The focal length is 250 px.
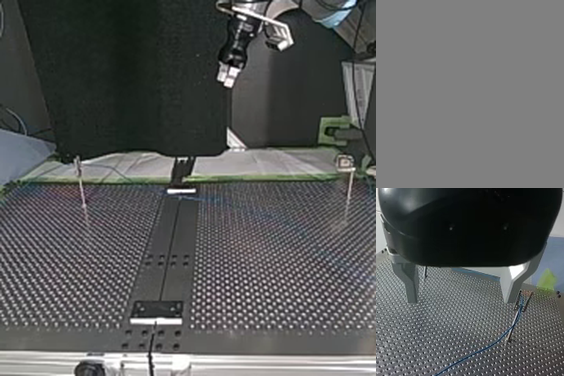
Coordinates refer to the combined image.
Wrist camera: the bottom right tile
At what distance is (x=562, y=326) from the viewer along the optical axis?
85.5 centimetres

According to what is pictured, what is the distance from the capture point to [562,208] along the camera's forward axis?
59.52 inches

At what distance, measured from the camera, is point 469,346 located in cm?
67.5

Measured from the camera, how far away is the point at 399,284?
2.874 feet

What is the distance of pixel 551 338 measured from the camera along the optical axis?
2.568ft

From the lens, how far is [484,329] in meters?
0.752

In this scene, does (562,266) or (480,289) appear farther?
(562,266)

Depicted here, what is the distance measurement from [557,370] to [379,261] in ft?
2.468

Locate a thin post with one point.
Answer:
(516, 315)

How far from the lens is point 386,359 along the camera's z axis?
0.575 metres

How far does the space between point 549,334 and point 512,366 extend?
212mm

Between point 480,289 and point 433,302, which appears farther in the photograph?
point 480,289

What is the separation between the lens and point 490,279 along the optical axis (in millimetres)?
1048

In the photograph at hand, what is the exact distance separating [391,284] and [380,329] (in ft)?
0.795

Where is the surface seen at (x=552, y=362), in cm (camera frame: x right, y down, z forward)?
(22.1, 21.7, 69.4)

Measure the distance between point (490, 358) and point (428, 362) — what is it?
6.43 inches

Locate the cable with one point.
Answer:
[489,346]

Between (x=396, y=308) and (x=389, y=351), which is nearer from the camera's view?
(x=389, y=351)

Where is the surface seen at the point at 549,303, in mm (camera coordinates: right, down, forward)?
(296, 82, 971)
